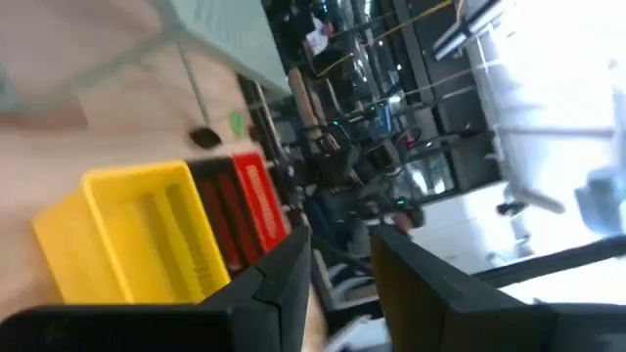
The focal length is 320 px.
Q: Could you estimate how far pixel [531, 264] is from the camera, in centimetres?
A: 70.9 centimetres
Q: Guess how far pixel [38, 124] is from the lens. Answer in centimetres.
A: 22.7 centimetres
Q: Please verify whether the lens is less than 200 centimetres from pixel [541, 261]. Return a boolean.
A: True
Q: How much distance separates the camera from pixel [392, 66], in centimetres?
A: 341.3 centimetres
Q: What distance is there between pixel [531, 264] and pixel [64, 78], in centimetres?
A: 87.4 centimetres
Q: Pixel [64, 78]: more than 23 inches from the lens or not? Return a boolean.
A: False
